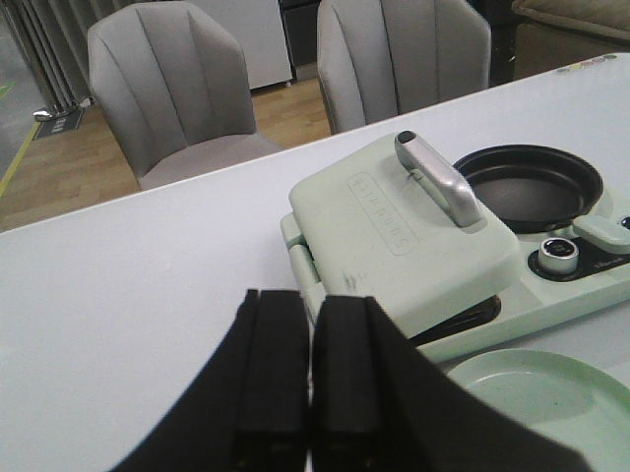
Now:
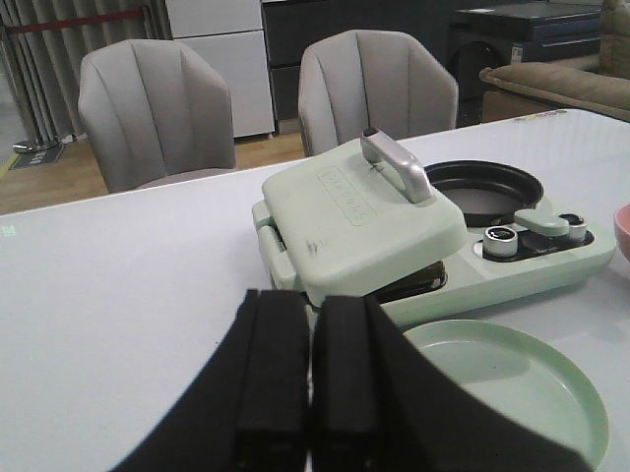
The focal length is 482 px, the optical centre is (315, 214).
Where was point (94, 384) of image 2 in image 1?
[137, 430]
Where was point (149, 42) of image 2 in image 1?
[155, 5]
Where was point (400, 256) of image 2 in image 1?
[449, 294]
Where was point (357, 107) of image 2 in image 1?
[381, 62]
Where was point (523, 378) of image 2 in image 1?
[588, 417]
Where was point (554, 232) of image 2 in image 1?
[621, 250]
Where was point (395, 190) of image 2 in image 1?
[438, 208]
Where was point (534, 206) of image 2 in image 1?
[593, 206]
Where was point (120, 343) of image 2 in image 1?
[158, 379]
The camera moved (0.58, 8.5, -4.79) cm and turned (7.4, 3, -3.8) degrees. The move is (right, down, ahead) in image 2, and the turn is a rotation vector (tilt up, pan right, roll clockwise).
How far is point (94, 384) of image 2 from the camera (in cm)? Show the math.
In image 1: (137, 430)
Lens distortion: small
Without the rotation = (137, 430) rotated by (-7.4, -3, 3.8) degrees = (76, 501)
Parallax in y = 501 - 384 = 117 px
Pixels from centre = 501 - 214 = 287 px
Depth = (focal length · move down - pixels from centre · move ahead) / parallax = (482 · 8.5 - 287 · (-4.79)) / 117 = (4097 - (-1374.73)) / 117 = 5471.73 / 117 = 46.8 cm
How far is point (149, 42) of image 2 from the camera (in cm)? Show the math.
In image 1: (155, 5)
Lens distortion: small
Without the rotation = (155, 5) rotated by (-7.4, -3, 3.8) degrees = (147, 62)
Parallax in y = 62 - 42 = 20 px
Pixels from centre = 62 - 214 = -152 px
Depth = (focal length · move down - pixels from centre · move ahead) / parallax = (482 · 8.5 - (-152) · (-4.79)) / 20 = (4097 - 728.08) / 20 = 3368.92 / 20 = 168.4 cm
